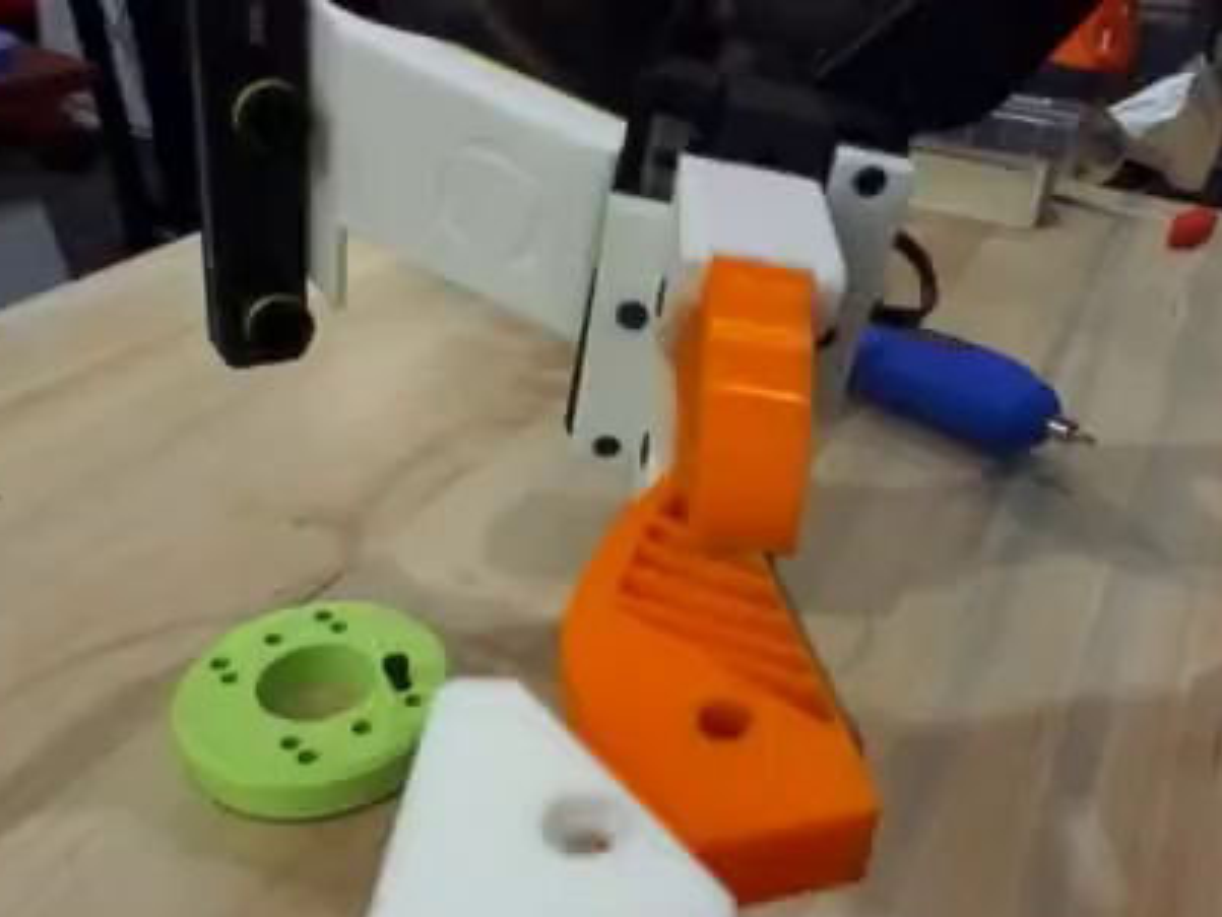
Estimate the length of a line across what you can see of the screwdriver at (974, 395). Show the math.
Real size ≈ 4.6 cm
Edge pixels: (957, 437), (994, 350)
Apparent size = √((994 - 957)² + (437 - 350)²) = 95 px
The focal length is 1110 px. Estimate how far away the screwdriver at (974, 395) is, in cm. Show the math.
Depth = focal length · real size / apparent size = 1110 · 4.6 / 95 = 53.7 cm
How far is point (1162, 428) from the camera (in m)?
0.60
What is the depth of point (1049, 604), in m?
0.47
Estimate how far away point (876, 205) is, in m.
0.25
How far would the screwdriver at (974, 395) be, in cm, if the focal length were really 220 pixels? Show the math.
Depth = focal length · real size / apparent size = 220 · 4.6 / 95 = 10.7 cm
